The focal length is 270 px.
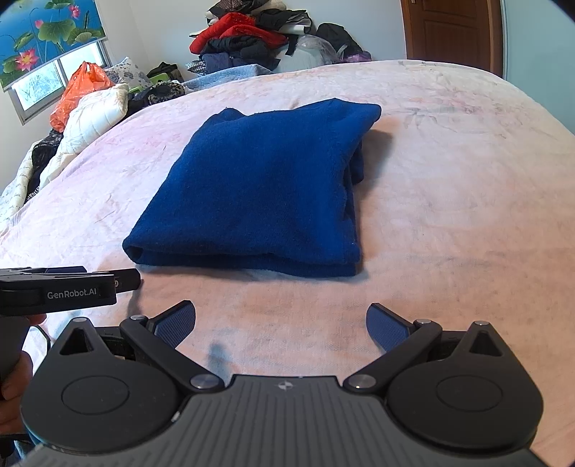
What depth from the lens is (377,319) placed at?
11.8 centimetres

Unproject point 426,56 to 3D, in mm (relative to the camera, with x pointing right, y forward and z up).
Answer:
(1194, 1605, 1537)

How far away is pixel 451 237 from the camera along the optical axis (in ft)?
0.560

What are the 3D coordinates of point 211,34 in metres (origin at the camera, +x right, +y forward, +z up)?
(-0.510, 1.418, 1.448)

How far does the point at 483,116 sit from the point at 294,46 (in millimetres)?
1779

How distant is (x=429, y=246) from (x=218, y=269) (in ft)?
0.517

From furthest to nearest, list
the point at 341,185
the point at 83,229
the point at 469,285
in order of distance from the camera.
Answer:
the point at 83,229
the point at 341,185
the point at 469,285

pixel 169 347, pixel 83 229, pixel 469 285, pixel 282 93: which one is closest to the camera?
pixel 169 347

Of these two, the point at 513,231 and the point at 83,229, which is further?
the point at 83,229

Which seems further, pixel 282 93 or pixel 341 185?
pixel 282 93

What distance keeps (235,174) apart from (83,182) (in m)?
0.461

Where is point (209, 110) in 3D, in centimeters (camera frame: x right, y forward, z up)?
(-16.7, 53.6, 29.3)

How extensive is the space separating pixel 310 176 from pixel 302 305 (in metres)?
0.095

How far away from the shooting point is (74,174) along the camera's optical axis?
0.516m

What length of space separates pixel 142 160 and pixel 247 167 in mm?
312

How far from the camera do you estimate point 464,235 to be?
16.9cm

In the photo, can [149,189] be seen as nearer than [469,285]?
No

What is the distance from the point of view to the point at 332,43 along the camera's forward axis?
5.225 ft

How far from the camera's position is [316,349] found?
14.4 cm

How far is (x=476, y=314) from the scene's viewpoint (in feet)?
0.419

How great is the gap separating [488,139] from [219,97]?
60.0cm

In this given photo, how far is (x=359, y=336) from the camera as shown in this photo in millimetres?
143

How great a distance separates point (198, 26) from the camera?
189.5 centimetres
